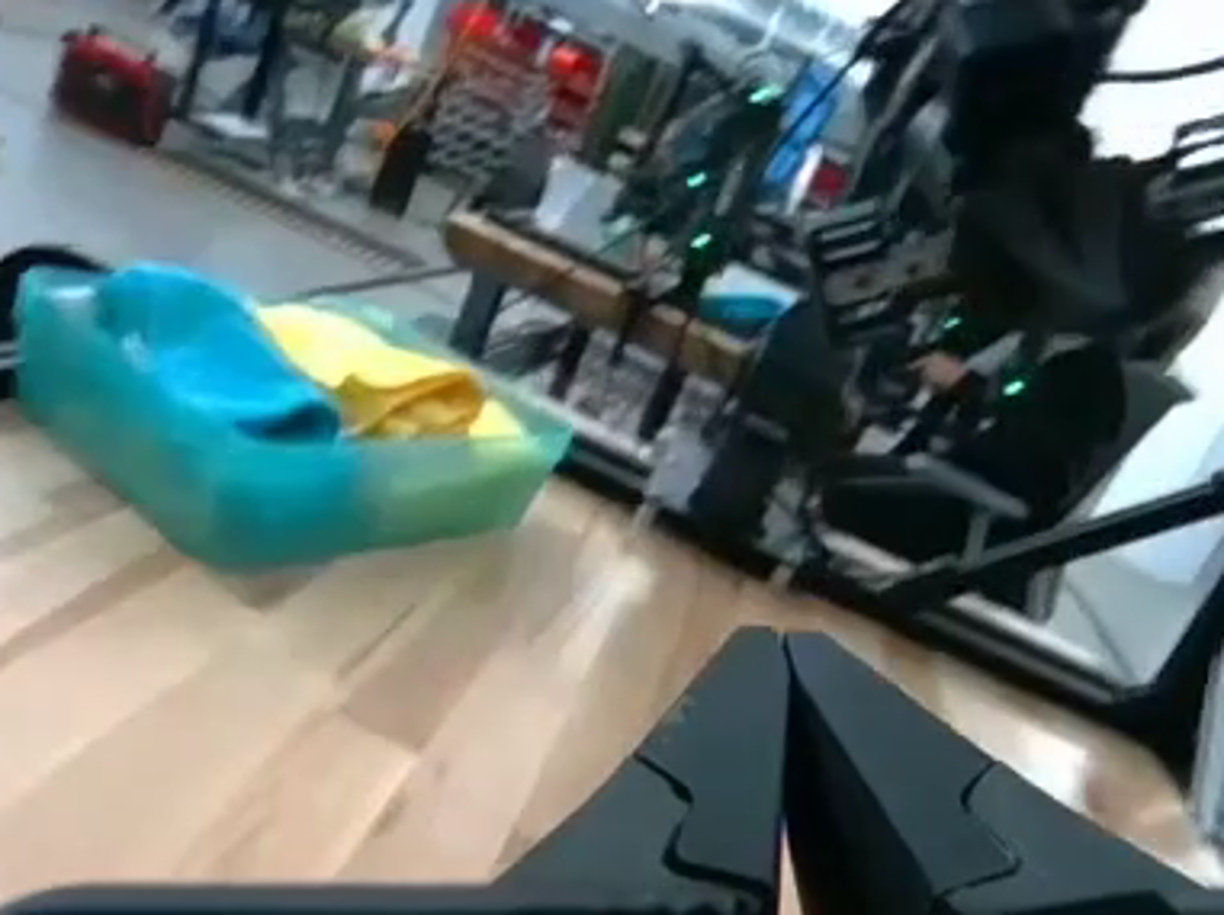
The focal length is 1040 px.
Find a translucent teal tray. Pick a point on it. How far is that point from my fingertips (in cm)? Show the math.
Where the fingertips would meet: at (797, 683), depth ≈ 11.0 cm
Translucent teal tray: at (261, 505), depth ≈ 45.4 cm
Forward = object depth − fingertip depth = 45.4 − 11.0 = 34.4 cm
Right of the fingertips ≈ -20.2 cm
Down from the fingertips ≈ -1.7 cm
Straight-line distance = √(forward² + right² + down²) = √(34.4² + (-20.2)² + (-1.7)²) = 39.9 cm
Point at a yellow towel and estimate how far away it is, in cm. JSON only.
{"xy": [412, 396], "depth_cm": 56.5}
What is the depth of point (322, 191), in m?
5.104
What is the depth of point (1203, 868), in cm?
62.2
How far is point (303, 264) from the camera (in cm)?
455.7
